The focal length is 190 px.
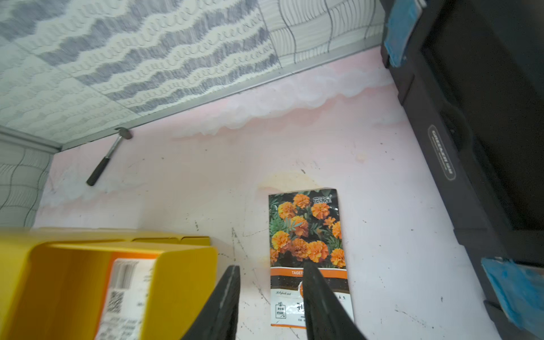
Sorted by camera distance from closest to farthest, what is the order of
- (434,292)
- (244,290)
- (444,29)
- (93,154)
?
(444,29) < (434,292) < (244,290) < (93,154)

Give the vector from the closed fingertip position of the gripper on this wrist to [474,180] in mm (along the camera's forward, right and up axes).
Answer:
(67, 174, 40)

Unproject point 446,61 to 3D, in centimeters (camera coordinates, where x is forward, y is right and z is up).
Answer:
(17.5, 16.3, 9.0)

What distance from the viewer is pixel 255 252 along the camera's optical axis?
312 mm

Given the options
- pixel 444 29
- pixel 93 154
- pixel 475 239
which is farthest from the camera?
pixel 93 154

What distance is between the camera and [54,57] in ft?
1.18

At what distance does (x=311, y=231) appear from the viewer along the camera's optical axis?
28.9 cm

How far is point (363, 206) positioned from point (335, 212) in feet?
0.13

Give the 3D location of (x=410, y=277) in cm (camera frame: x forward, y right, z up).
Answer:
(23.7, 17.6, -12.9)

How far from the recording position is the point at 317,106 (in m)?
0.35

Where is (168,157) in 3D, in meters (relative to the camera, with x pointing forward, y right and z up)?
(0.441, -0.234, 0.019)

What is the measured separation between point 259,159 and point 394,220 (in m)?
0.23

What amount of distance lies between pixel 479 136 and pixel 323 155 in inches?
7.12

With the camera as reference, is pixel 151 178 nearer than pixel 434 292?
No

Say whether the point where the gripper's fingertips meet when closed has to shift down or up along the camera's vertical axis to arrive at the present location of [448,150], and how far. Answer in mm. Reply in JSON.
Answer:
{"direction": "up", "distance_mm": 66}

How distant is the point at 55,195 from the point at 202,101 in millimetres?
517

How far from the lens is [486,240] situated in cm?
17.5

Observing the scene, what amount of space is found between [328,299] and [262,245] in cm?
25.5

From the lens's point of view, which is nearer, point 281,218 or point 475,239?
point 475,239

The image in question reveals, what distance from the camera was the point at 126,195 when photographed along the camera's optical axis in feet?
1.49

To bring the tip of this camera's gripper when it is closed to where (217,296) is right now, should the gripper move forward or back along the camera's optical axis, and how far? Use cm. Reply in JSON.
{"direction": "back", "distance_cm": 2.3}

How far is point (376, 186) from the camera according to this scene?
278 mm

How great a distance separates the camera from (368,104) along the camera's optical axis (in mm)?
316

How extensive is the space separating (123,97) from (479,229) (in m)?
0.66

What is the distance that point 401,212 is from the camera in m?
0.26

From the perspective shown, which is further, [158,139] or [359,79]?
[158,139]

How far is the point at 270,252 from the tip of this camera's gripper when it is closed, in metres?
0.22
